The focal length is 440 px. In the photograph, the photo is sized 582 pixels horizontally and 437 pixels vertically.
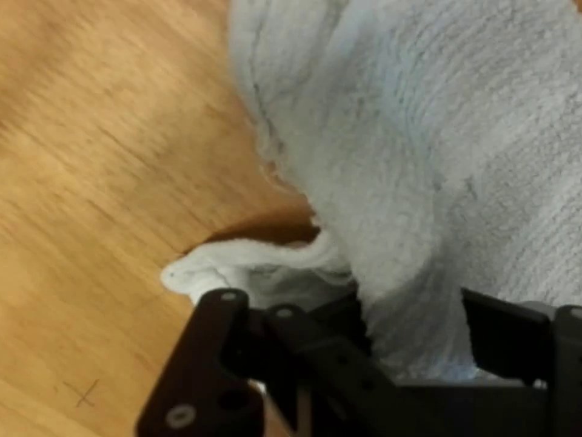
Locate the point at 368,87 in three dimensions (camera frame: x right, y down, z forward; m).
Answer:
(0.025, -0.043, 0.143)

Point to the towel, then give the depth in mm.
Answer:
(488, 146), 147 mm

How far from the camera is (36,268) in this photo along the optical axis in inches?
6.67

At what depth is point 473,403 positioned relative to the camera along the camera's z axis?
8.7 centimetres

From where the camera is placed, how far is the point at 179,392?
91mm

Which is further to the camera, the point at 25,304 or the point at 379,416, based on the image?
the point at 25,304

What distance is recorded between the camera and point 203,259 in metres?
0.163

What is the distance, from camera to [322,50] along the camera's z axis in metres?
0.142

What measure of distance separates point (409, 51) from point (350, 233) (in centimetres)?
6.2

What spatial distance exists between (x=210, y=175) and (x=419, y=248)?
0.247 feet

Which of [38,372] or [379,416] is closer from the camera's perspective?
[379,416]

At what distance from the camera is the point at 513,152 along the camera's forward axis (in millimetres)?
146

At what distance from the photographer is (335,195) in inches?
5.84

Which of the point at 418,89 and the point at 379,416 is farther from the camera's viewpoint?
the point at 418,89

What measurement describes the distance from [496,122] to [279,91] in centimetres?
7.4

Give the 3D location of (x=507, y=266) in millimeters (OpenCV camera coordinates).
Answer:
(77, 17, 155)

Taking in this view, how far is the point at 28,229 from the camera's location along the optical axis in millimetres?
164

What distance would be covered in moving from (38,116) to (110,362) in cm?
9.6
